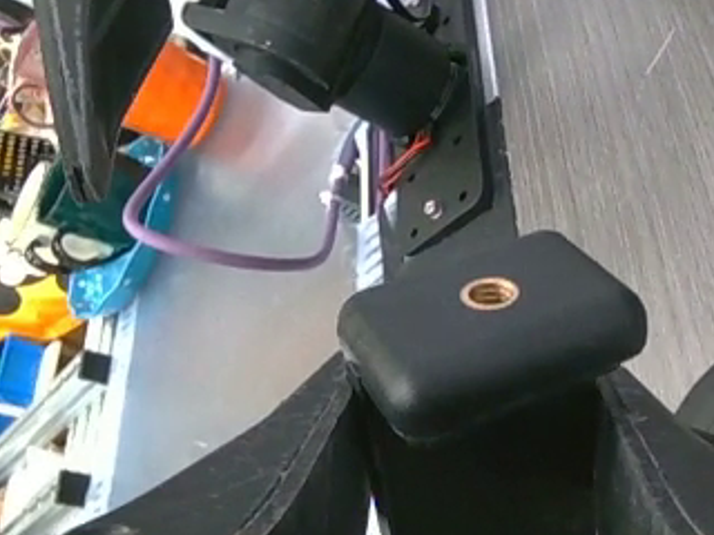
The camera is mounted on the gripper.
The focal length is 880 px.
how far away is pixel (304, 424) from the camera in this shot
Tell me briefly.
Answer:
Pixel (304, 424) appears at a camera distance of 111 millimeters.
How far away from the viewer does pixel (346, 74) sit? Tell me briefly.
Answer:
Seen from the camera, pixel (346, 74) lies at a depth of 461 millimeters.
Depth check: which is nearer the camera, pixel (54, 1) or pixel (625, 337)? Tell me briefly.
Answer:
Between pixel (54, 1) and pixel (625, 337), the one that comes first in depth is pixel (625, 337).
